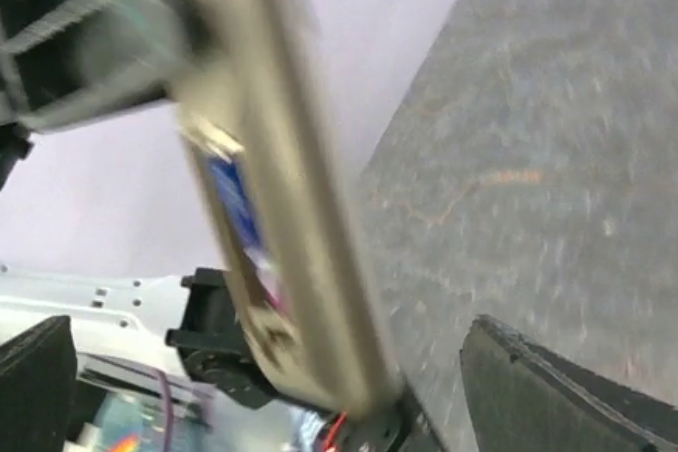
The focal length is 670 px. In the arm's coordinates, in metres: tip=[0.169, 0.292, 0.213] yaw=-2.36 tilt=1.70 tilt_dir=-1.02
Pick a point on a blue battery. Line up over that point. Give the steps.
Blue battery: at (239, 208)
Where the gripper would land: (361, 366)
Gap right in the image ≈ 0.009 m, ignoring height (the point only appears left of the landing spot because of the viewpoint)
Gap up in the image ≈ 0.028 m
Image right, in the arm's axes = (cos(yaw), sin(yaw)) = (cos(-2.36), sin(-2.36)) = (-0.710, -0.704)
Image up, in the arm's axes = (-sin(yaw), cos(yaw)) = (0.704, -0.710)
Move = gap right × image right + gap up × image up = 0.009 × (-0.710, -0.704) + 0.028 × (0.704, -0.710) = (0.013, -0.026) m
Target = tip + move = (0.169, 0.292) + (0.013, -0.026) = (0.182, 0.266) m
Length of the move = √(0.013² + (-0.026)²) = 0.029 m
Lined up already (within 0.02 m)? 0.029 ≥ 0.02, so no
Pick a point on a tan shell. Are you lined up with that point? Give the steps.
Tan shell: at (282, 189)
Where the gripper would land: (361, 366)
Gap right in the image ≈ 0.023 m, ignoring height (the point only appears left of the landing spot because of the viewpoint)
Gap up in the image ≈ 0.018 m
Image right, in the arm's axes = (cos(yaw), sin(yaw)) = (cos(-2.36), sin(-2.36)) = (-0.710, -0.704)
Image up, in the arm's axes = (-sin(yaw), cos(yaw)) = (0.704, -0.710)
Move = gap right × image right + gap up × image up = 0.023 × (-0.710, -0.704) + 0.018 × (0.704, -0.710) = (-0.004, -0.029) m
Target = tip + move = (0.169, 0.292) + (-0.004, -0.029) = (0.165, 0.263) m
Length of the move = √((-0.004)² + (-0.029)²) = 0.029 m
Lined up (within 0.02 m)? 0.029 ≥ 0.02, so no
